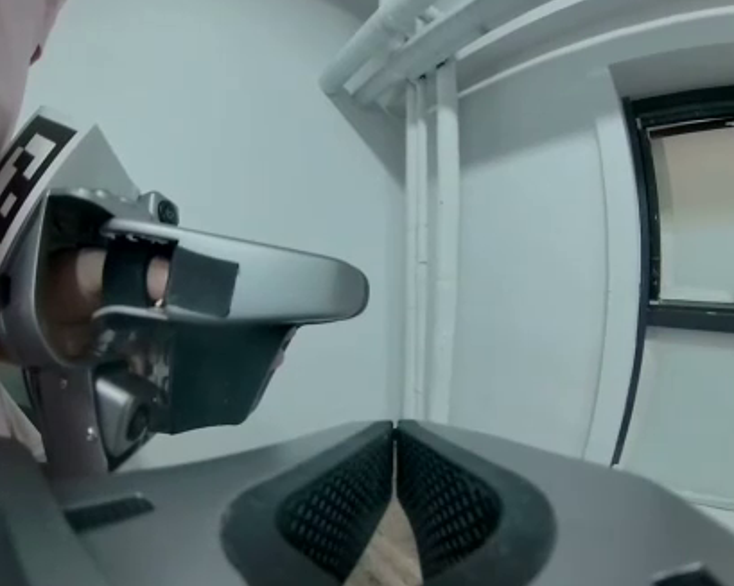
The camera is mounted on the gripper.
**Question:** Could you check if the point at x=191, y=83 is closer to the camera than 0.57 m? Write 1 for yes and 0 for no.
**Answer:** 0

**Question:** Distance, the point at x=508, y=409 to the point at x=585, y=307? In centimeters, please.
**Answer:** I'd say 53.4 cm.

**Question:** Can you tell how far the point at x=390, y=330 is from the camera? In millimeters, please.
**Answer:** About 1489 mm from the camera.

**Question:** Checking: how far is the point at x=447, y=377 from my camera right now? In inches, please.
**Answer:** Estimated at 41.1 in.

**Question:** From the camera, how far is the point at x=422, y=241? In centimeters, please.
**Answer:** It's about 110.3 cm away.

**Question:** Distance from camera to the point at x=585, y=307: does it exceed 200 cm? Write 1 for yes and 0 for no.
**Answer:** 0

